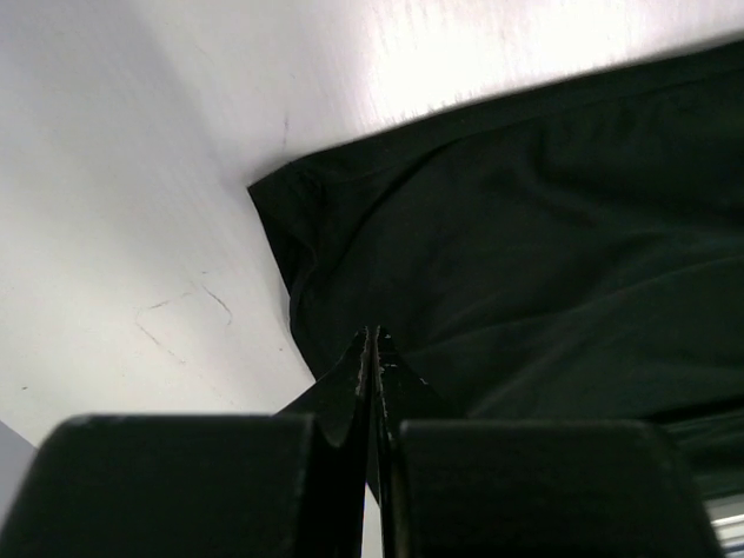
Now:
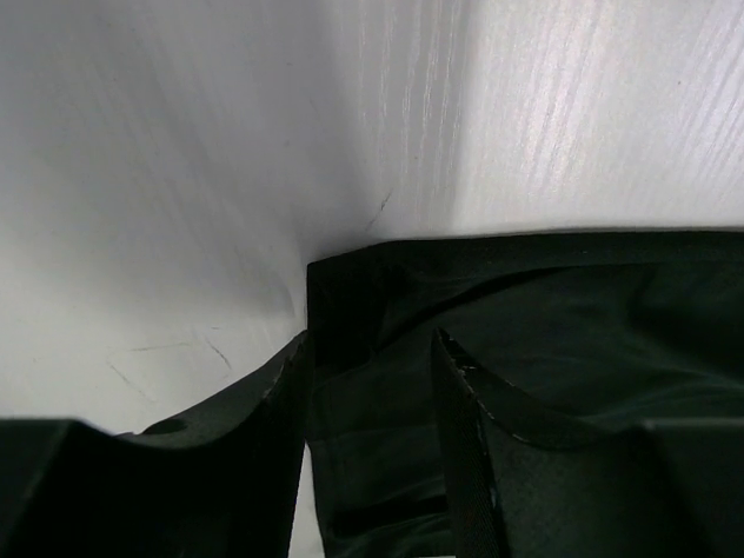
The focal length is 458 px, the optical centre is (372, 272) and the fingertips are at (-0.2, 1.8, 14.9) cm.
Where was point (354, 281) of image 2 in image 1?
[290, 197]
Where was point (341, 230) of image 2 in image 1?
[264, 152]
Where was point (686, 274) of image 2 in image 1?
[577, 124]
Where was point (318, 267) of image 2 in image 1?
[257, 190]
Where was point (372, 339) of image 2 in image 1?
[328, 255]
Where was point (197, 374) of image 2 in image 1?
[206, 324]
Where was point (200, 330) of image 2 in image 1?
[194, 277]
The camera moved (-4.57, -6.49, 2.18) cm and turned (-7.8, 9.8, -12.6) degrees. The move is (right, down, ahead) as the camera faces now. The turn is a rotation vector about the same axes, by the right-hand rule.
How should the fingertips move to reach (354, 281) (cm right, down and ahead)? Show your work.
Match in image 1: (290, 197)
Lens distortion: small
Corrected for the turn = (290, 197) rotated by (7.8, -9.8, 12.6) degrees = (229, 100)
Disparity in y = 100 - 281 = -181 px
Pixels from centre = 100 - 272 = -172 px
Depth = (focal length × move down - pixels from centre × move ahead) / disparity = (458 × (-6.49) - (-172) × 2.18) / (-181) = (-2972.42 - (-374.96)) / (-181) = -2597.46 / (-181) = 14.4 cm
Right of the camera = (x - centre x) × depth / focal length = (354 - 372) × 14.4 / 458 = -0.6 cm
Down from the camera = (y - centre y) × depth / focal length = (281 - 272) × 14.4 / 458 = 0.3 cm
From the fingertips = (right, down, depth) - fingertips = (-0.6, 0.3, 14.4) - (-0.2, 1.8, 14.9) = (-0.4, -1.5, -0.5) cm
Is that point where the fingertips would close? maybe
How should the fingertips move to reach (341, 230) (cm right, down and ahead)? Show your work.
Match in image 1: (264, 152)
Lens distortion: small
Corrected for the turn = (264, 152) rotated by (7.8, -9.8, 12.6) degrees = (209, 42)
Disparity in y = 42 - 230 = -188 px
Pixels from centre = 42 - 272 = -230 px
Depth = (focal length × move down - pixels from centre × move ahead) / disparity = (458 × (-6.49) - (-230) × 2.18) / (-188) = (-2972.42 - (-501.4)) / (-188) = -2471.02 / (-188) = 13.1 cm
Right of the camera = (x - centre x) × depth / focal length = (341 - 372) × 13.1 / 458 = -0.9 cm
Down from the camera = (y - centre y) × depth / focal length = (230 - 272) × 13.1 / 458 = -1.2 cm
From the fingertips = (right, down, depth) - fingertips = (-0.9, -1.2, 13.1) - (-0.2, 1.8, 14.9) = (-0.7, -3.0, -1.8) cm
Is that point where the fingertips would close? no
